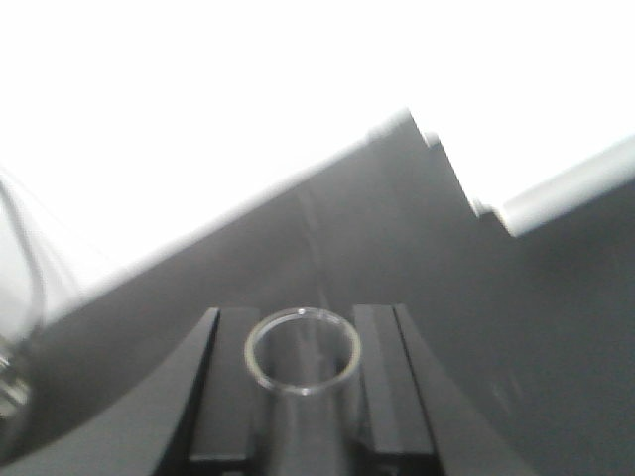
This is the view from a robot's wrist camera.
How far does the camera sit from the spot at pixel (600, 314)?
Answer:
About 30.0 centimeters from the camera.
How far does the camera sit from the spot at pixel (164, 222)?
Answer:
About 64.7 centimeters from the camera.
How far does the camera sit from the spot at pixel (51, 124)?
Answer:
About 57.0 centimeters from the camera.
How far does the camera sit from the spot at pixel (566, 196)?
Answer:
About 34.0 centimeters from the camera.
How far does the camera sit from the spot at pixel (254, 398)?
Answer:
About 8.6 centimeters from the camera.
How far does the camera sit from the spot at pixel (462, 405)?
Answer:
About 8.3 centimeters from the camera.
